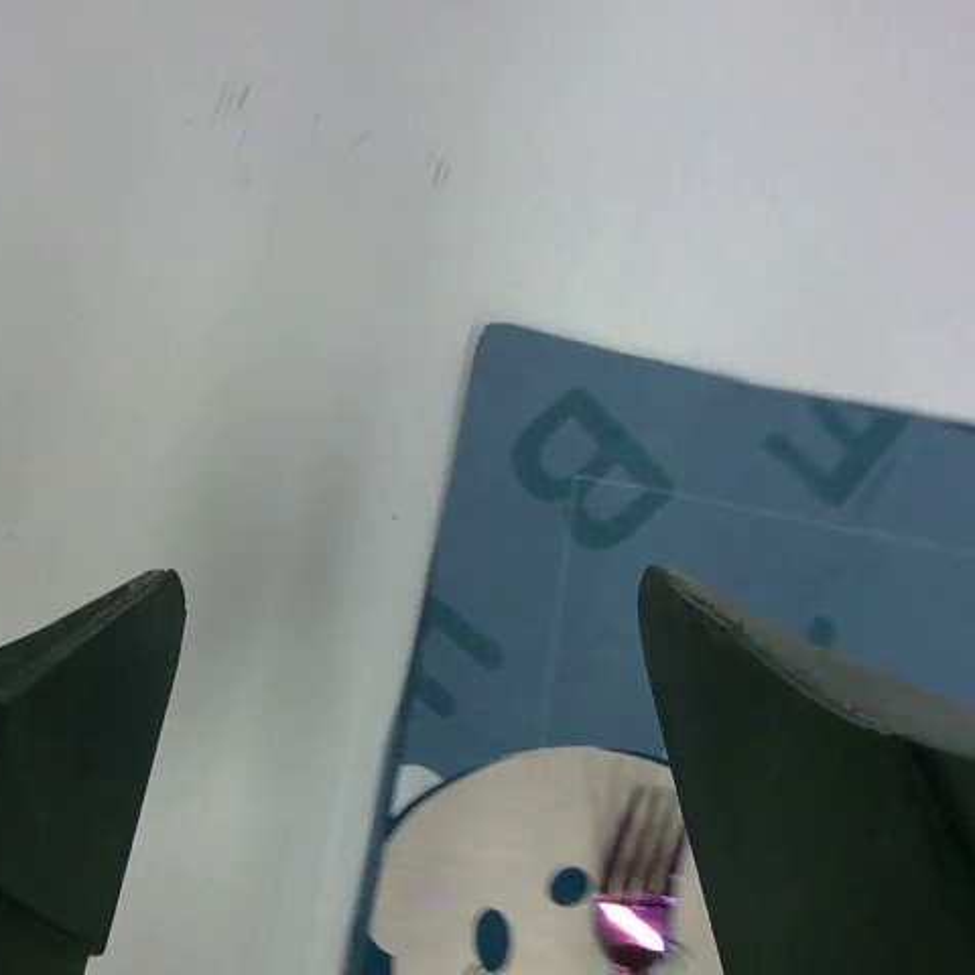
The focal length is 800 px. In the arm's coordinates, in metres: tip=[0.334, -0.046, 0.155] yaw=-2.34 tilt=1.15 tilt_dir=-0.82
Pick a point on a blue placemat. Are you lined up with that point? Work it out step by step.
Blue placemat: pixel (876, 529)
Going straight down, the gripper lands at: (374, 647)
Gap right in the picture ≈ 0.192 m
Gap up in the picture ≈ 0.045 m
Picture right, in the arm's axes = (cos(yaw), sin(yaw)) = (cos(-2.34), sin(-2.34)) = (-0.696, -0.718)
Picture up, in the arm's axes = (-sin(yaw), cos(yaw)) = (0.718, -0.696)
Move = gap right · picture right + gap up · picture up = 0.192 · (-0.696, -0.718) + 0.045 · (0.718, -0.696) = (-0.101, -0.169) m
Target = tip + move = (0.334, -0.046) + (-0.101, -0.169) = (0.233, -0.215) m
Length of the move = √((-0.101)² + (-0.169)²) = 0.197 m
Lined up (within 0.02 m)? 0.197 ≥ 0.02, so no
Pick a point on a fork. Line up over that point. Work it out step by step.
Fork: pixel (646, 848)
Going straight down, the gripper lands at: (374, 647)
Gap right in the picture ≈ 0.093 m
Gap up in the picture ≈ -0.067 m
Picture right, in the arm's axes = (cos(yaw), sin(yaw)) = (cos(-2.34), sin(-2.34)) = (-0.696, -0.718)
Picture up, in the arm's axes = (-sin(yaw), cos(yaw)) = (0.718, -0.696)
Move = gap right · picture right + gap up · picture up = 0.093 · (-0.696, -0.718) + (-0.067) · (0.718, -0.696) = (-0.113, -0.020) m
Target = tip + move = (0.334, -0.046) + (-0.113, -0.020) = (0.221, -0.066) m
Length of the move = √((-0.113)² + (-0.020)²) = 0.115 m
Already lined up (within 0.02 m)? 0.115 ≥ 0.02, so no
